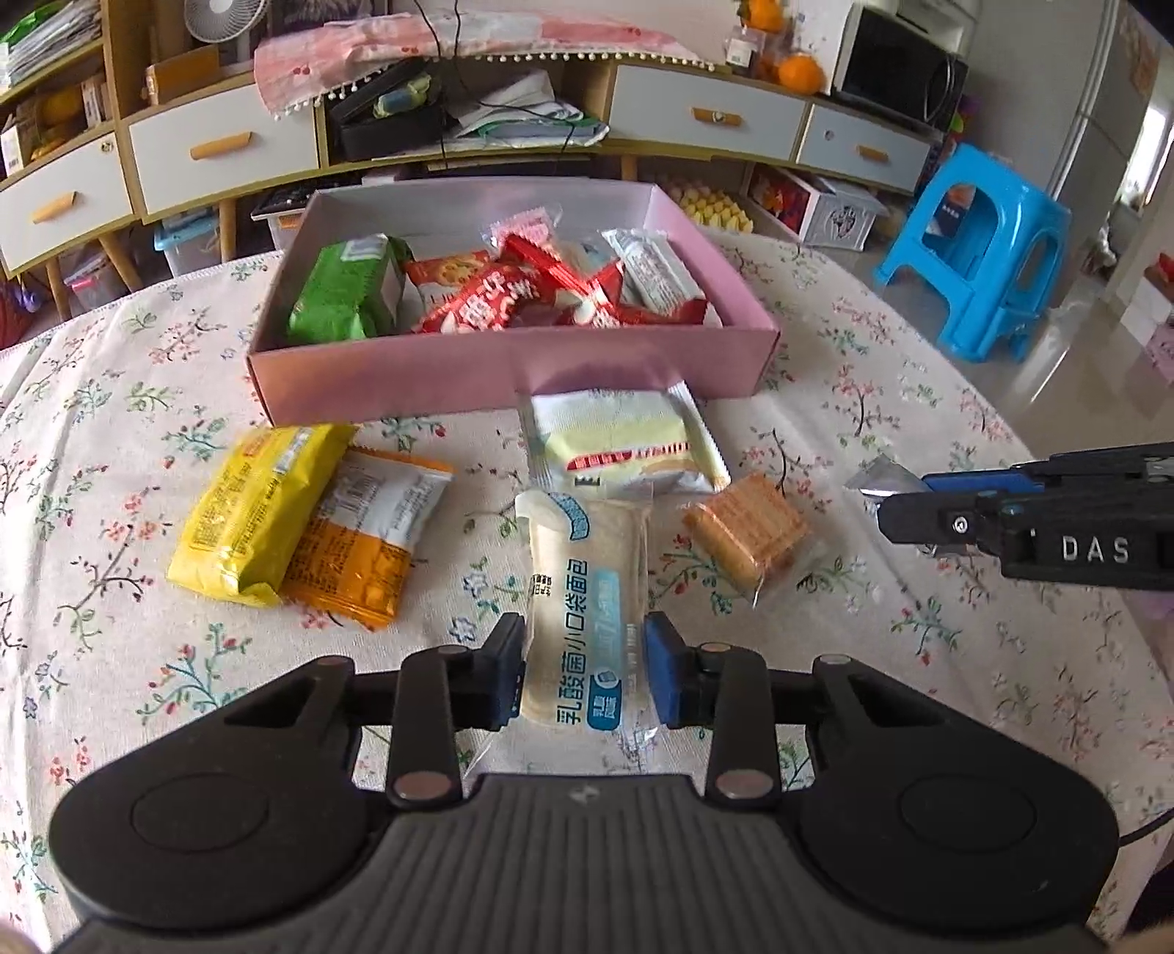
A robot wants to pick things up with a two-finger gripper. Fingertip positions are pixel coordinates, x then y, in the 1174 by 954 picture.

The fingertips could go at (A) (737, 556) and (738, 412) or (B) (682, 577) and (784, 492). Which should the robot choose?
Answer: B

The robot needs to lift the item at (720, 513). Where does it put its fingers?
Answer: [[710, 492], [782, 595]]

